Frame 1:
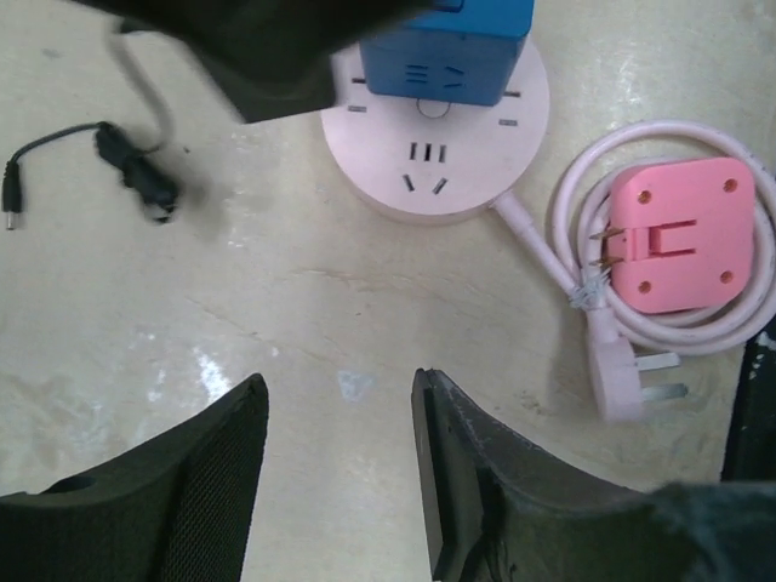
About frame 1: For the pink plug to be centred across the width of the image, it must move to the left.
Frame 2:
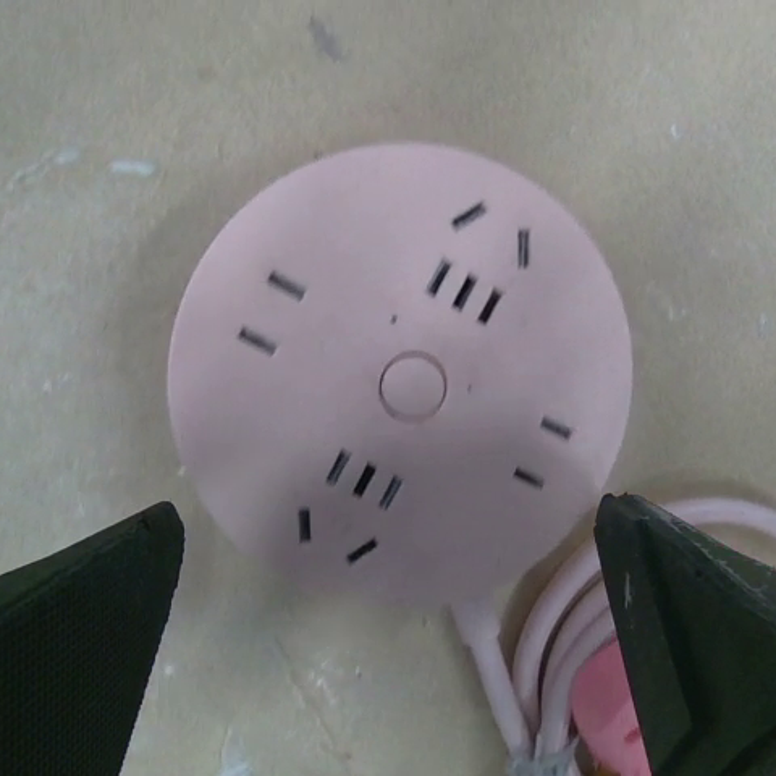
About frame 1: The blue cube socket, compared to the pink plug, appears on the left side in the image.
